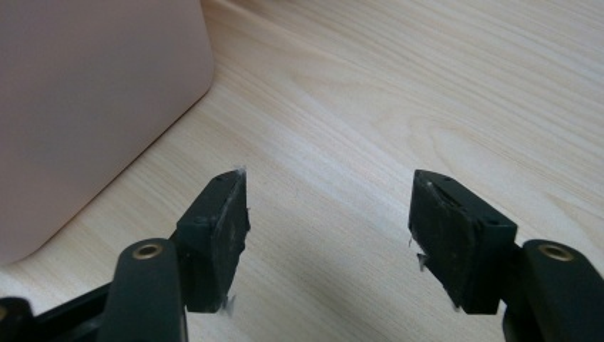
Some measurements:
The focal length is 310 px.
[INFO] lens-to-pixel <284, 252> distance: 14.5 centimetres
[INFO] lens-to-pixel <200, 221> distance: 6.9 centimetres
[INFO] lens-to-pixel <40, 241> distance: 13.7 centimetres
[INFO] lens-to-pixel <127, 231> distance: 14.6 centimetres
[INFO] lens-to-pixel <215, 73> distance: 18.9 centimetres
